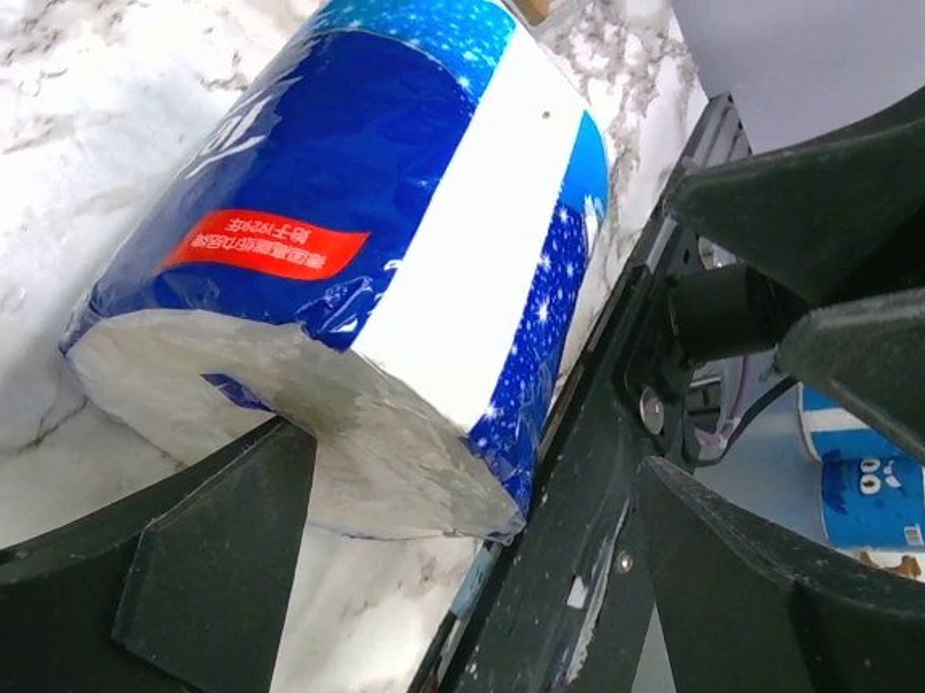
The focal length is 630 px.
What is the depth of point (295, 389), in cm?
12.1
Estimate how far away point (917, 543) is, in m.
0.645
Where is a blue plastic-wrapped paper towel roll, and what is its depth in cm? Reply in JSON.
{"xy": [360, 265], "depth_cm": 10.8}
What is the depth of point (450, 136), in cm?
12.7
